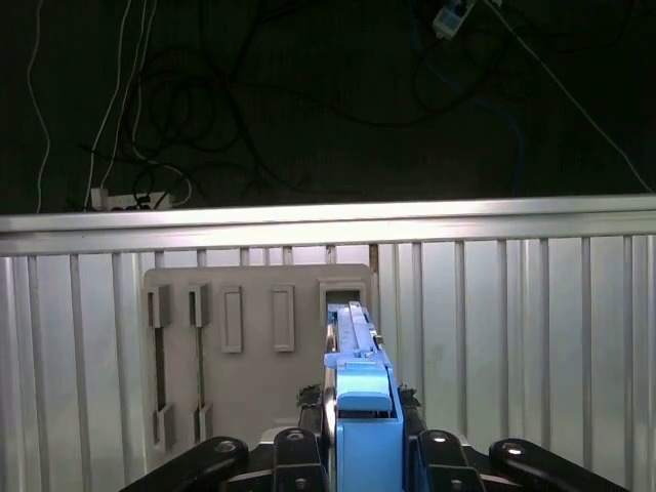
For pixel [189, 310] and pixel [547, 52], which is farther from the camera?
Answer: Pixel [547, 52].
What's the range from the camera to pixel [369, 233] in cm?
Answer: The camera is 37.6 centimeters from pixel [369, 233].
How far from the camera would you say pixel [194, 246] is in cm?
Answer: About 37.4 centimeters.
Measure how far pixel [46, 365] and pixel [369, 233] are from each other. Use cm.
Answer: Roughly 32.7 centimeters.
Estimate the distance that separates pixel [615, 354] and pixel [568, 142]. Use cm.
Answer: 103.5 centimeters
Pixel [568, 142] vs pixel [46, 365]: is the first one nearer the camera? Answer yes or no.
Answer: No.
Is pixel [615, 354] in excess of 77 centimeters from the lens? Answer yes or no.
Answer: No.
